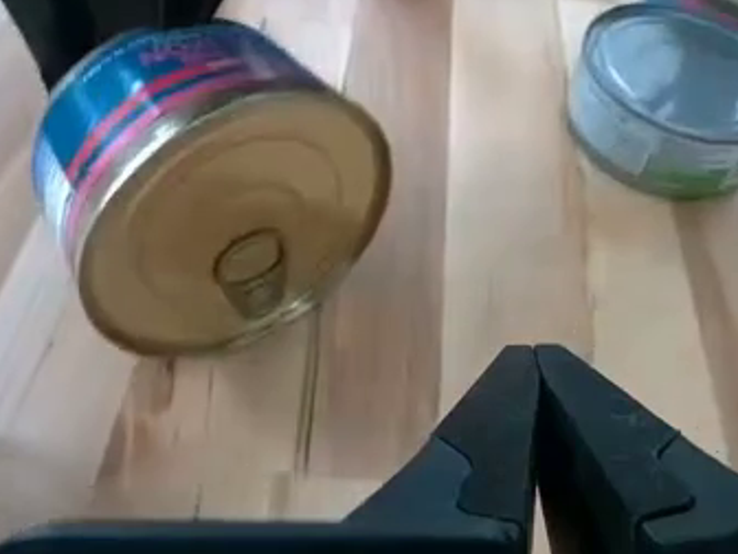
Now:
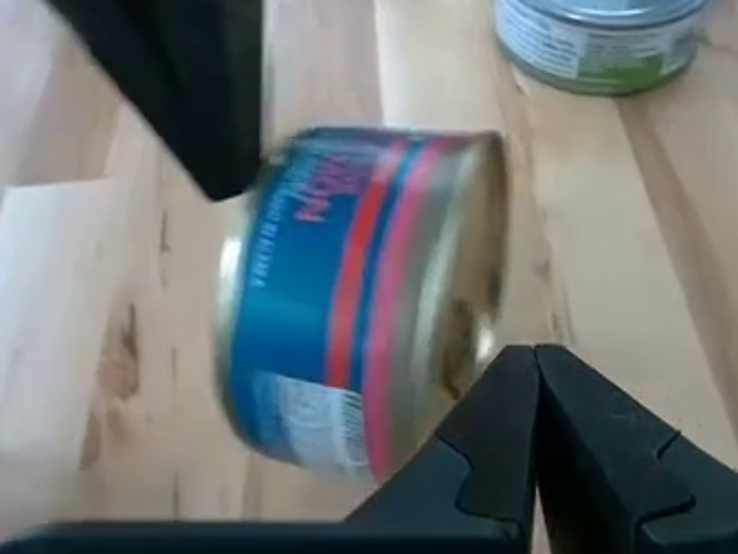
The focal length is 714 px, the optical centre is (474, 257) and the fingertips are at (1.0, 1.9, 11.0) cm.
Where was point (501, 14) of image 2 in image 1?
[577, 97]
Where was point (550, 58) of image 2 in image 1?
[619, 150]
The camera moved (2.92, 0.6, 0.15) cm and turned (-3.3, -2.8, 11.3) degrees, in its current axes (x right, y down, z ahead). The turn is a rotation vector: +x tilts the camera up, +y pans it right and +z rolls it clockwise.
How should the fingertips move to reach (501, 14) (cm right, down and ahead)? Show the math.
Match in image 1: (577, 97)
Lens distortion: small
Without the rotation = (577, 97) rotated by (3.3, 2.8, -11.3) degrees = (576, 31)
Disparity in x = 576 - 501 = 75 px
Pixels from centre = 576 - 474 = 102 px
Depth = (focal length * move right - pixels from centre * move ahead) / disparity = (714 * 2.92 - 102 * 0.15) / 75 = (2084.88 - 15.3) / 75 = 2069.58 / 75 = 27.6 cm
Right of the camera = (x - centre x) * depth / focal length = (501 - 474) * 27.6 / 714 = 1.0 cm
Down from the camera = (y - centre y) * depth / focal length = (14 - 257) * 27.6 / 714 = -9.4 cm
From the fingertips = (right, down, depth) - fingertips = (1.0, -9.4, 27.6) - (1.0, 1.9, 11.0) = (0.0, -11.3, 16.6) cm
If I closed now, would that point be between the fingertips? no
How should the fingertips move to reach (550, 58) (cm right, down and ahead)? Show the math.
Match in image 1: (619, 150)
Lens distortion: small
Without the rotation = (619, 150) rotated by (3.3, 2.8, -11.3) degrees = (629, 76)
Disparity in x = 629 - 550 = 79 px
Pixels from centre = 629 - 474 = 155 px
Depth = (focal length * move right - pixels from centre * move ahead) / disparity = (714 * 2.92 - 155 * 0.15) / 79 = (2084.88 - 23.25) / 79 = 2061.63 / 79 = 26.1 cm
Right of the camera = (x - centre x) * depth / focal length = (550 - 474) * 26.1 / 714 = 2.8 cm
Down from the camera = (y - centre y) * depth / focal length = (58 - 257) * 26.1 / 714 = -7.3 cm
From the fingertips = (right, down, depth) - fingertips = (2.8, -7.3, 26.1) - (1.0, 1.9, 11.0) = (1.8, -9.2, 15.1) cm
If I closed now, would that point be between the fingertips? no
